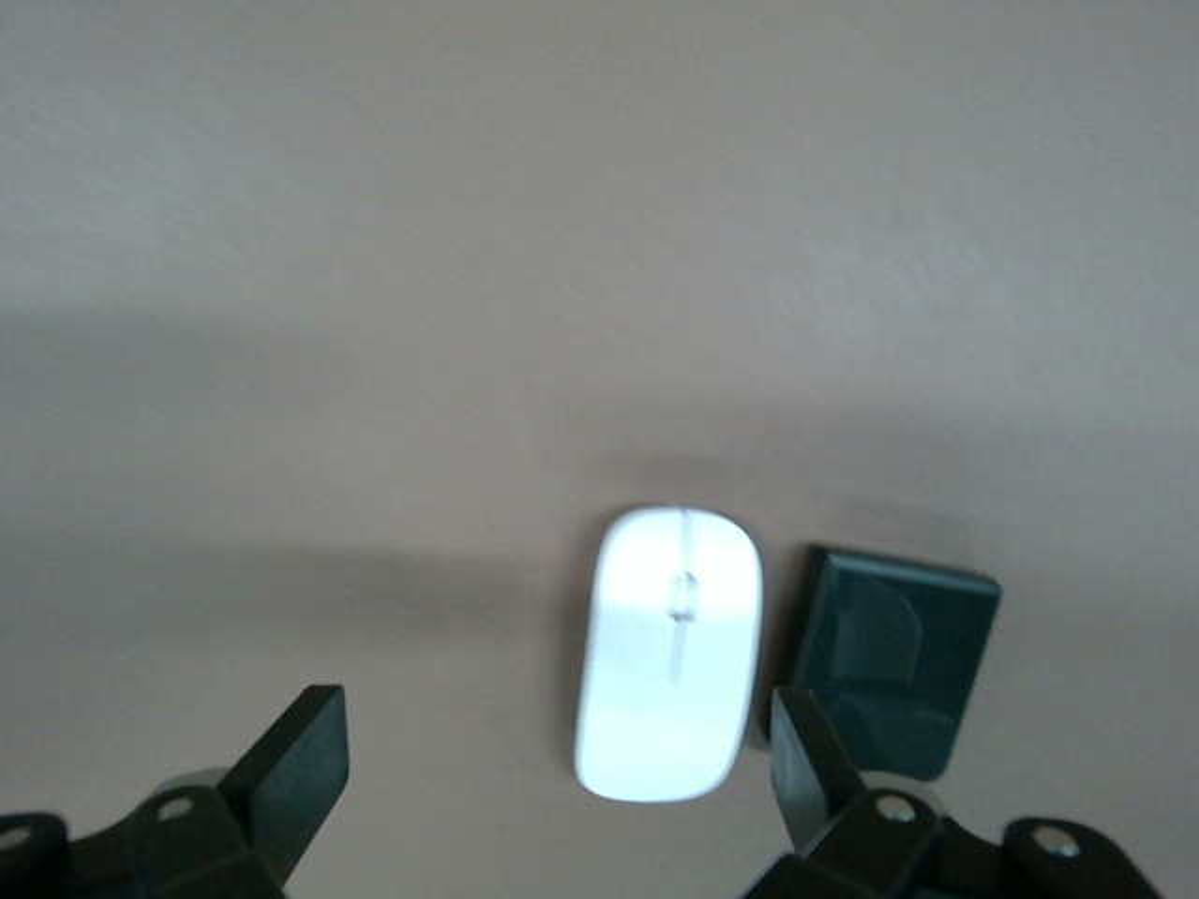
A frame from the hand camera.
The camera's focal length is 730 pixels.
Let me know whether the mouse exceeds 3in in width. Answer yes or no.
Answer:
No.
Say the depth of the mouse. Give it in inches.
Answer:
The image puts the mouse at a depth of 9.2in.
